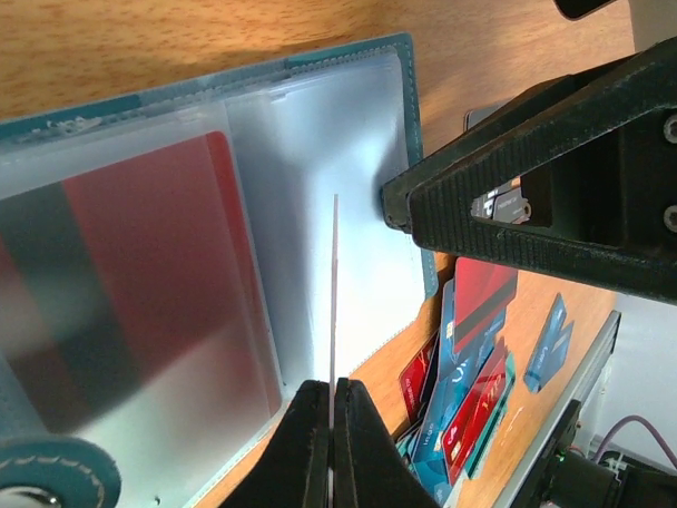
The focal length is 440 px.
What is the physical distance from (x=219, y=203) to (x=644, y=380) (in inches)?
33.31

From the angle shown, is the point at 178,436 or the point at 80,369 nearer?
the point at 80,369

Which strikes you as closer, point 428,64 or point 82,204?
point 82,204

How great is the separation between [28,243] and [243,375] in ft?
0.207

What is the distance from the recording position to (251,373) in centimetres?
11.9

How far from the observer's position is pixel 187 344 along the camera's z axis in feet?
0.332

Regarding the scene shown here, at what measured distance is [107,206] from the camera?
3.19 inches

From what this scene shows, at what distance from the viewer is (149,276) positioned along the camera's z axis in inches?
3.55

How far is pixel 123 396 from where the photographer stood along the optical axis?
0.091 m

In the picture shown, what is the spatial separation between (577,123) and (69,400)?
125 mm

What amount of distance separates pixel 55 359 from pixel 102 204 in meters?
0.030

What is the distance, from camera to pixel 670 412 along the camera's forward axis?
2.339 ft

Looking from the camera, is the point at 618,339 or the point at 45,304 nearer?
the point at 45,304

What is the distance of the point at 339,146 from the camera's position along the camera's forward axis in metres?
0.126

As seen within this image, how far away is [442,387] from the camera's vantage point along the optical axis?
22.7 cm

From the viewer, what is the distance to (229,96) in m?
0.097

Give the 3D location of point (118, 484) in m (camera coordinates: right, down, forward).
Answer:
(-0.033, 0.035, 0.065)

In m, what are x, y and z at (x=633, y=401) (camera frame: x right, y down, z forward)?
(0.501, 0.251, 0.750)

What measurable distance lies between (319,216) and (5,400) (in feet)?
0.267

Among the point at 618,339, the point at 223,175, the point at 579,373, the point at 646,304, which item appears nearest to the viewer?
the point at 223,175

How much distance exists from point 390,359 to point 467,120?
11.2cm

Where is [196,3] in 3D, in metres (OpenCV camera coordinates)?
(-0.031, -0.055, 0.094)

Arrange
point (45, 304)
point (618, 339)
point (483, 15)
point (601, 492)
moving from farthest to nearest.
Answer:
1. point (618, 339)
2. point (601, 492)
3. point (483, 15)
4. point (45, 304)
